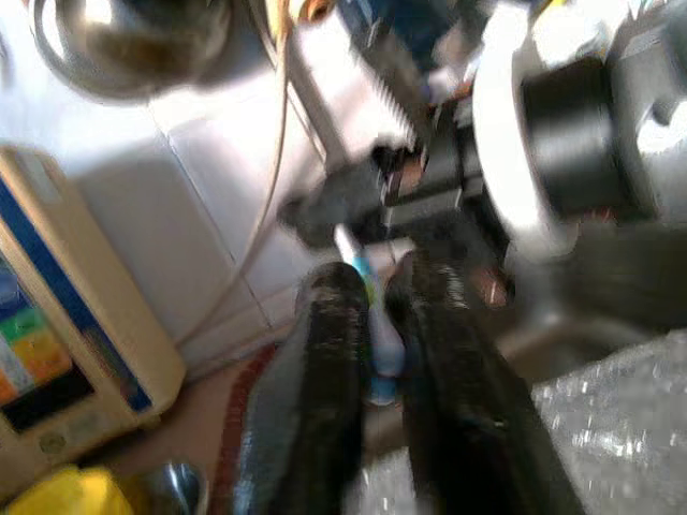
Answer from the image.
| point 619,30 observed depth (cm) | 11.0 |
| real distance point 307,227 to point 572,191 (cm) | 9.6 |
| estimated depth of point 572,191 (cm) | 11.2 |
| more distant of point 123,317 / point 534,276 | point 534,276 |
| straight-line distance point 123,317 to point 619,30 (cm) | 42.7 |
